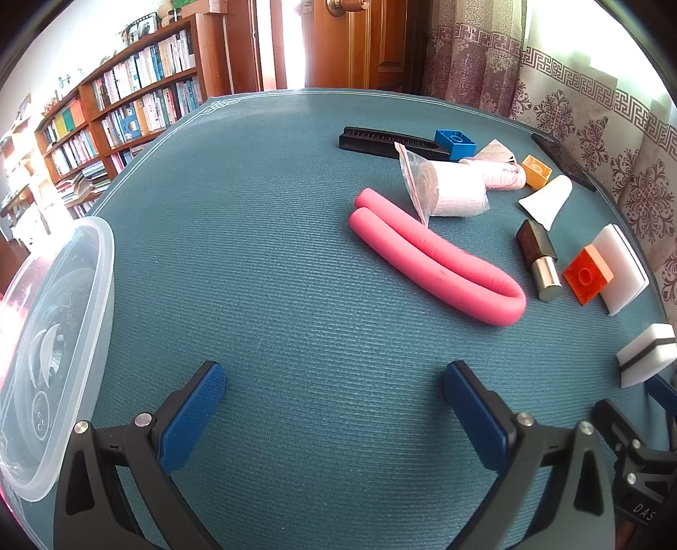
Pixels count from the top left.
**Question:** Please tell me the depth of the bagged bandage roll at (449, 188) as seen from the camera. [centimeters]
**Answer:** 13.8 centimeters

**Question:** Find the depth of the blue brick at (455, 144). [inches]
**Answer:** 7.6 inches

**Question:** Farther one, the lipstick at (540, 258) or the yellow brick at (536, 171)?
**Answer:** the yellow brick

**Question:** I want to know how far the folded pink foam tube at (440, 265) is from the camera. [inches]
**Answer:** 5.2 inches

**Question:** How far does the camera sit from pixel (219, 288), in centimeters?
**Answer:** 13.4 centimeters

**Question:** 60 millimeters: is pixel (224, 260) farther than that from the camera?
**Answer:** yep

